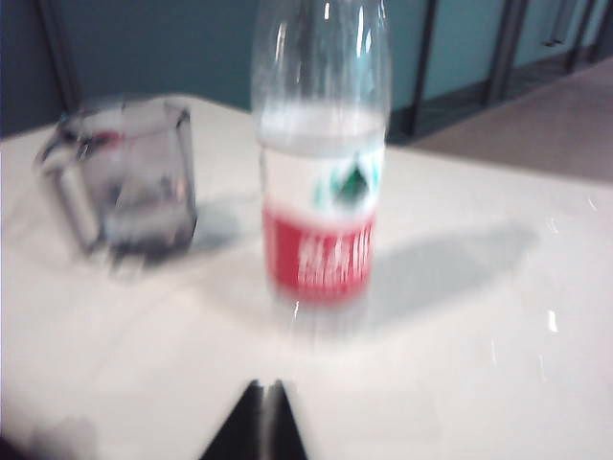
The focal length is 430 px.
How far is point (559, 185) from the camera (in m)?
0.45
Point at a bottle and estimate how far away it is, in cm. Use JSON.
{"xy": [321, 192], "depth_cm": 19.3}
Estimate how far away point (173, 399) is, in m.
0.23
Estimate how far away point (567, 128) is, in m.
2.72
